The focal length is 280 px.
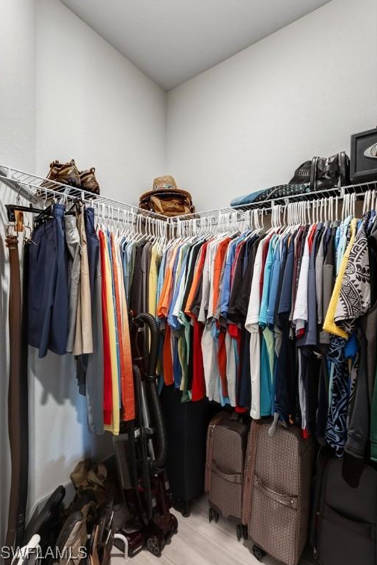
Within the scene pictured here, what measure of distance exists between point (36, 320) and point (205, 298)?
834 millimetres

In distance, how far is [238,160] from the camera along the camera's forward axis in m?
2.22

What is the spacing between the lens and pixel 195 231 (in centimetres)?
209

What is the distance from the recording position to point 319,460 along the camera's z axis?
1432mm

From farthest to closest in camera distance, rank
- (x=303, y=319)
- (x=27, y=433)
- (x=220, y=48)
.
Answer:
(x=220, y=48) → (x=27, y=433) → (x=303, y=319)

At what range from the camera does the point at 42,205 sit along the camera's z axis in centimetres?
156

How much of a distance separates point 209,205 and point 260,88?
3.03 feet

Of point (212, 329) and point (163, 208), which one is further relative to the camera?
point (163, 208)

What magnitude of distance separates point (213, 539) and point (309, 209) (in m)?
2.02

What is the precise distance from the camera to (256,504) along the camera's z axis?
5.04ft

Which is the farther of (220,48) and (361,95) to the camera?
(220,48)

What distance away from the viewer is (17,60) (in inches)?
57.5

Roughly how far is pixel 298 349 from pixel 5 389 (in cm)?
145

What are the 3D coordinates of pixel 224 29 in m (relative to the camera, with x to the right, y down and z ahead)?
(0.26, -1.82, 2.01)

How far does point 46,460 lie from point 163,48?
2.97 m

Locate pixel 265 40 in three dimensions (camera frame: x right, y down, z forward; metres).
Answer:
(0.57, -1.79, 2.08)

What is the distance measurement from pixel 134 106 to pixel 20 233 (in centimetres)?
157

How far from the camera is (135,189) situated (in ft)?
7.82

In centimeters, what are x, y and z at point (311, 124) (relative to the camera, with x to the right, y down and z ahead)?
(82, -106, 187)

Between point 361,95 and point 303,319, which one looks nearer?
point 303,319

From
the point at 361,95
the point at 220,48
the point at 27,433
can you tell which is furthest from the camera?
the point at 220,48

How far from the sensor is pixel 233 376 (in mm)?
1478

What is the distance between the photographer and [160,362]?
70.0 inches
